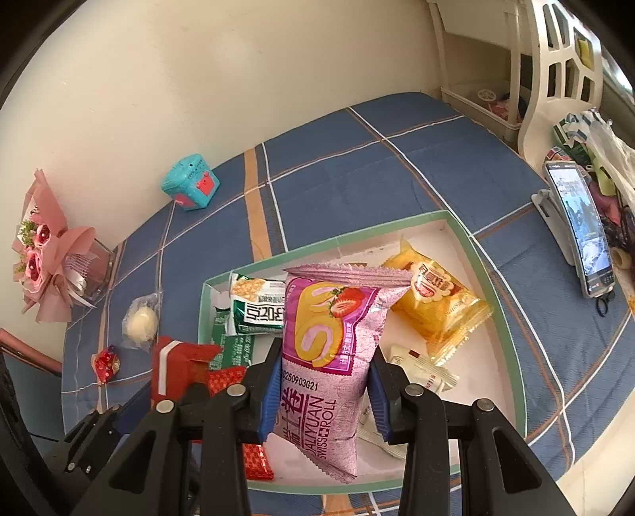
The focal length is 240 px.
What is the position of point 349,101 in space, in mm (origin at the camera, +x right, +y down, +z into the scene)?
(60, -383, 424)

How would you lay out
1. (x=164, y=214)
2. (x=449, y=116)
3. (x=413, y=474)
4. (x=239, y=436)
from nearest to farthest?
(x=413, y=474) < (x=239, y=436) < (x=449, y=116) < (x=164, y=214)

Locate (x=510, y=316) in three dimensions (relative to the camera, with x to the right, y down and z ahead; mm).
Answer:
(183, 36, 182)

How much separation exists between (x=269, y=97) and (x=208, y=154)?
0.177m

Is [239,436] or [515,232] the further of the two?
[515,232]

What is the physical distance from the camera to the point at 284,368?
3.91 inches

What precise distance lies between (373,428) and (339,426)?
0.108 meters

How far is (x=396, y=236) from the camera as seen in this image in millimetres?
245

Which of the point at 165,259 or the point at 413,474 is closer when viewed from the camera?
the point at 413,474

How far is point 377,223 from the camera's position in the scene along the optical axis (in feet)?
0.898

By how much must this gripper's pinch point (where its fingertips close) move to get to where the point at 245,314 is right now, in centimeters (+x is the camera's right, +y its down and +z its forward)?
(-7.0, -0.5, 8.3)

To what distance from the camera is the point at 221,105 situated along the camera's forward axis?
0.360m

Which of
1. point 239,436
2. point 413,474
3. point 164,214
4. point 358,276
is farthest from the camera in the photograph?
point 164,214

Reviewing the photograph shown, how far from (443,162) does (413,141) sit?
0.069 metres

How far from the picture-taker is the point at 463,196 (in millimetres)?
255

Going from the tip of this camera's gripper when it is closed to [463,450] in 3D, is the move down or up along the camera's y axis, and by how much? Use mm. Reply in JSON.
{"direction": "down", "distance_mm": 24}

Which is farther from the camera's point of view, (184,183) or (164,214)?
(164,214)

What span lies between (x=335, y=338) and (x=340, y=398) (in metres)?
0.026

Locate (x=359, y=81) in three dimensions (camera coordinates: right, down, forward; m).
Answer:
(0.080, -0.418, 0.389)

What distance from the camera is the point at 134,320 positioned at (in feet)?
0.894

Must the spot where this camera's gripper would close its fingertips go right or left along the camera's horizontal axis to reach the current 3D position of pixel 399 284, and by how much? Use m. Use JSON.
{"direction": "right", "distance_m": 0.031}

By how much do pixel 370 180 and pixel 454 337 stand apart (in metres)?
0.231

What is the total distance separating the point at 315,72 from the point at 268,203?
30.4 cm

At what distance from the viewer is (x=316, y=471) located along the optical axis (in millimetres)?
172

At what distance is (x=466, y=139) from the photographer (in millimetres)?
299

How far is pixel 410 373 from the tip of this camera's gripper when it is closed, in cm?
9.1

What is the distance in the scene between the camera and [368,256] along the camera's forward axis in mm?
254
